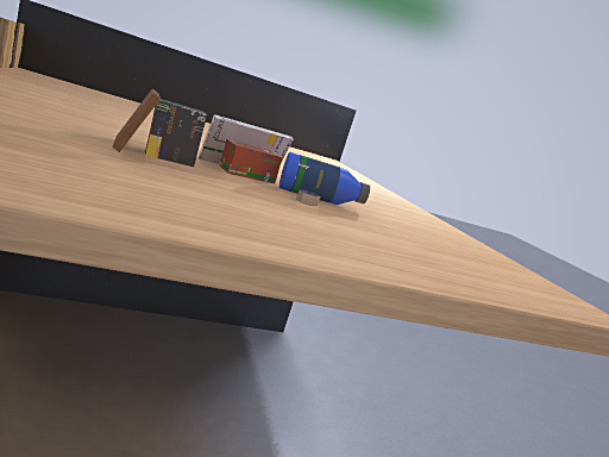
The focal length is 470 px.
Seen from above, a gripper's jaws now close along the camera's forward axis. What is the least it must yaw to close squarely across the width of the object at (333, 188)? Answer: 6°
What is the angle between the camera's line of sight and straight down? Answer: 77°
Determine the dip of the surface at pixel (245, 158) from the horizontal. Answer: 90°
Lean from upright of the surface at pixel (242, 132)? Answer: 19°
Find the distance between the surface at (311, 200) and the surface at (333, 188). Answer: 5cm
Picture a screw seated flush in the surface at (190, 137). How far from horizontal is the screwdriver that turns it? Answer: 0°
